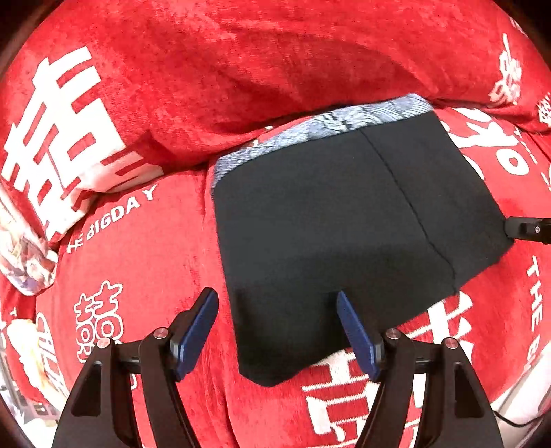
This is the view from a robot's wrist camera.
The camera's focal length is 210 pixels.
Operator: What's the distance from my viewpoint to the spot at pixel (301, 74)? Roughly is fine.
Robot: It's 20 centimetres away.
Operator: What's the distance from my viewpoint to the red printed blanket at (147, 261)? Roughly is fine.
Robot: It's 26 centimetres away.
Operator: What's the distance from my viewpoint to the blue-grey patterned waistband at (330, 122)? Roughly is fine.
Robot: It's 17 centimetres away.
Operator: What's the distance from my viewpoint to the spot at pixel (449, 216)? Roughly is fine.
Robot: It's 13 centimetres away.
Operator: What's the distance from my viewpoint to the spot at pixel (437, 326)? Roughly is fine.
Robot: It's 15 centimetres away.
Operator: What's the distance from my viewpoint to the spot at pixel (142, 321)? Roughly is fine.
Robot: It's 22 centimetres away.
